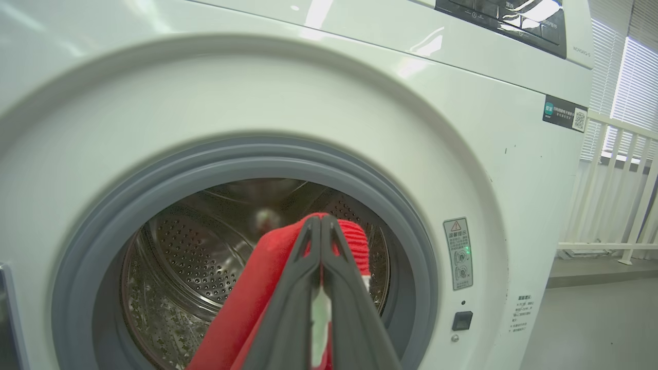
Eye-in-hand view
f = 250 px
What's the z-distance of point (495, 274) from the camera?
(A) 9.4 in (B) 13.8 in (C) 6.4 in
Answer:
A
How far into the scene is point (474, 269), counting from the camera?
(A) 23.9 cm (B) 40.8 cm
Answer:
A
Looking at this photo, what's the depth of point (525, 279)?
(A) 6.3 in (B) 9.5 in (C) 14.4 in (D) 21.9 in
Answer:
B
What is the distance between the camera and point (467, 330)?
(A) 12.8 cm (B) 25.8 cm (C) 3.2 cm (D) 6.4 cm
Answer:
B
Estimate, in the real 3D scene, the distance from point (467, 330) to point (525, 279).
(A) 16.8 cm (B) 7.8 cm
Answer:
B
